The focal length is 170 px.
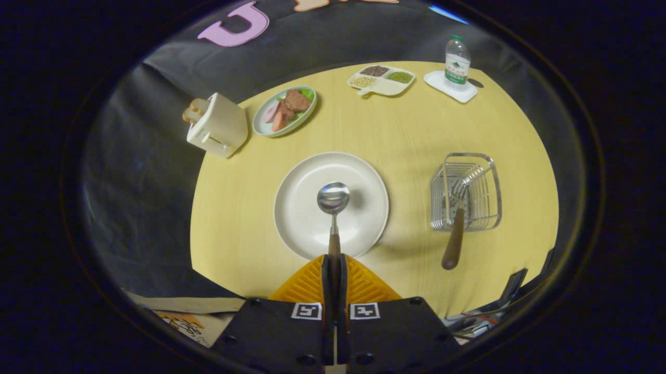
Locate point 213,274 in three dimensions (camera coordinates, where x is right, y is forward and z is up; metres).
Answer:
(-0.386, 0.368, -0.289)

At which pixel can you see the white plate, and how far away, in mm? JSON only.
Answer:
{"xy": [302, 218], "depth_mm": 302}

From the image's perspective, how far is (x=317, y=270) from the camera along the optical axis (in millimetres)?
113

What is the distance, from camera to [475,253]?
18.9 centimetres

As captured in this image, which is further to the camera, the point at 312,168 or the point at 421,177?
the point at 312,168

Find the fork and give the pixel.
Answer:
[456,228]

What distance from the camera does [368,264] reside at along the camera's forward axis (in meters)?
0.251

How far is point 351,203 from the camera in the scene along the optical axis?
0.282 meters

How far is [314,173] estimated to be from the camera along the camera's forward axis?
0.319 m

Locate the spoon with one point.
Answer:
(333,208)

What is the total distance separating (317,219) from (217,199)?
0.355m

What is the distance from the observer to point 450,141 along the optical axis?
254 millimetres

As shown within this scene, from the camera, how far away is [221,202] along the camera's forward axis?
1.369 ft

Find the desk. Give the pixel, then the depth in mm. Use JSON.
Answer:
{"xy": [406, 130], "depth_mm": 292}

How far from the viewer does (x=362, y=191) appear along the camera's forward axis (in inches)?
11.05

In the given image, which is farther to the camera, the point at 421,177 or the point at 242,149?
the point at 242,149

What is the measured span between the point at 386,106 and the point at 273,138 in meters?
0.294

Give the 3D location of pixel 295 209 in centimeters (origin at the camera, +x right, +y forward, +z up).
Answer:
(-7.7, 31.0, -3.3)

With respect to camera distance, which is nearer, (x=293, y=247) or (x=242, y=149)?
(x=293, y=247)

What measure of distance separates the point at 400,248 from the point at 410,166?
0.517ft

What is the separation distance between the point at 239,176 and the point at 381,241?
15.57 inches

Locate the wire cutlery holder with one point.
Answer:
(486, 187)
